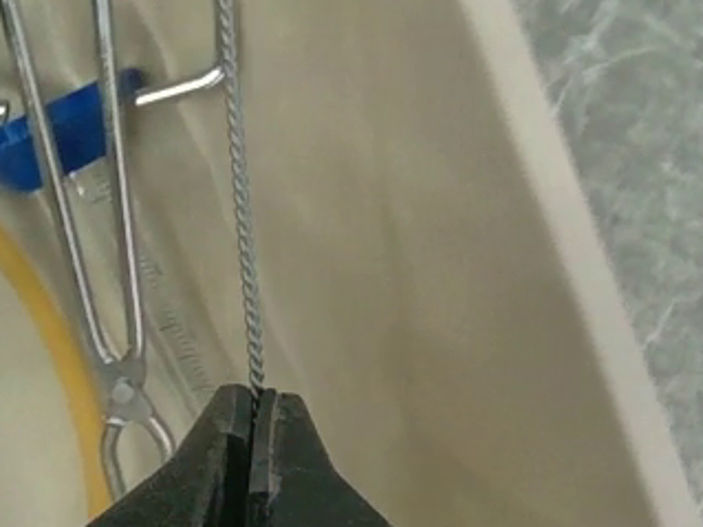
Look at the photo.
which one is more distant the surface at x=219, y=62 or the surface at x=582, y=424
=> surface at x=219, y=62
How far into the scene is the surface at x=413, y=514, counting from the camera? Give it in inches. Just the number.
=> 9.5
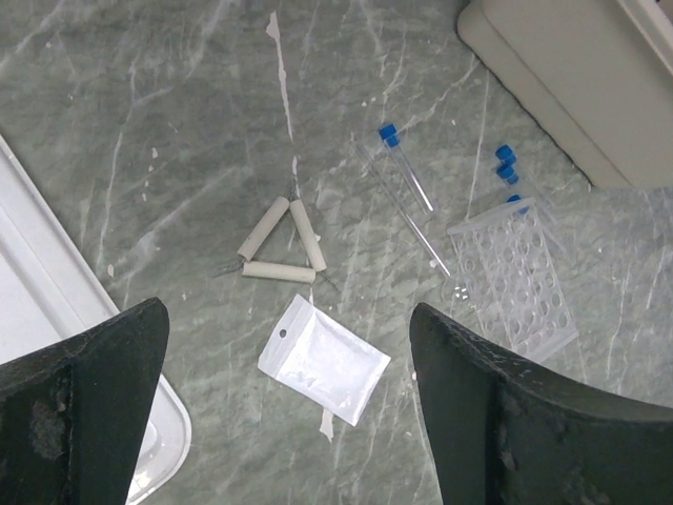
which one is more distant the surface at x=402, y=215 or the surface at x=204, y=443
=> surface at x=402, y=215
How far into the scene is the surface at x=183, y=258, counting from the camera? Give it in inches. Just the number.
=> 11.8
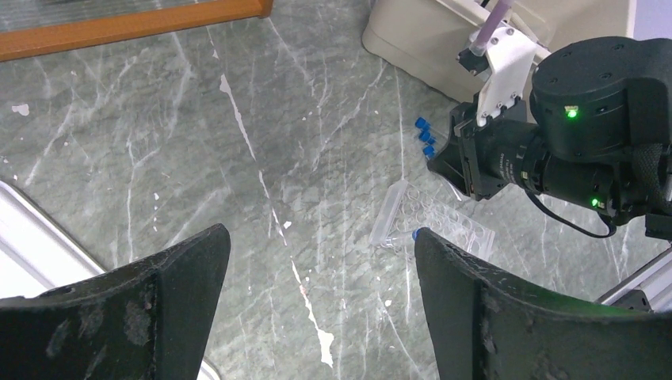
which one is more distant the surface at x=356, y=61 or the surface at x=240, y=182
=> surface at x=356, y=61
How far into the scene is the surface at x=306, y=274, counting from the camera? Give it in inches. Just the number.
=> 14.1
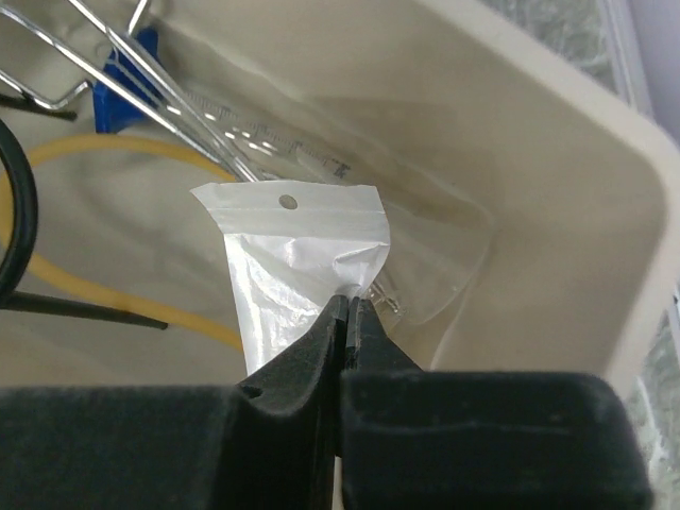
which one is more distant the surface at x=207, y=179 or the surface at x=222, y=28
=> surface at x=207, y=179
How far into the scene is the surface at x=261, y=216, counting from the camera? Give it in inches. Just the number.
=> 5.8
